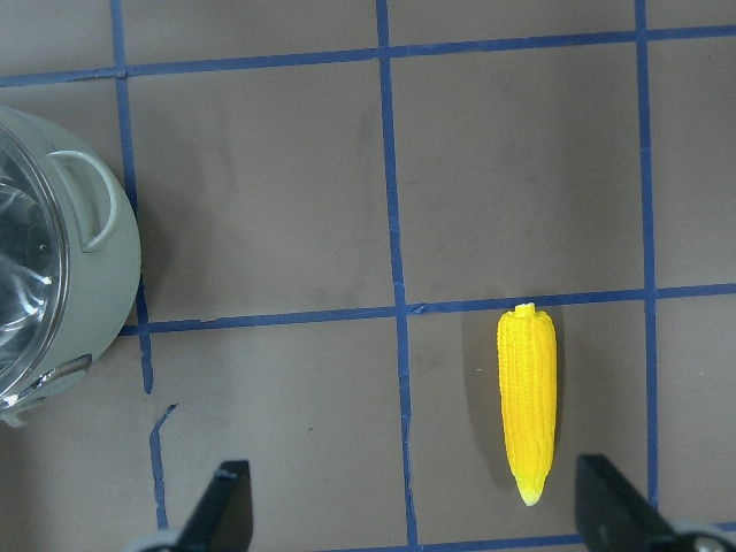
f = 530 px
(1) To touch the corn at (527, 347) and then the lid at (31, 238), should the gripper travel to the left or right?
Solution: left
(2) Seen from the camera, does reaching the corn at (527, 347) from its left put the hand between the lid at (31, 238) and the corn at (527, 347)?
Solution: yes
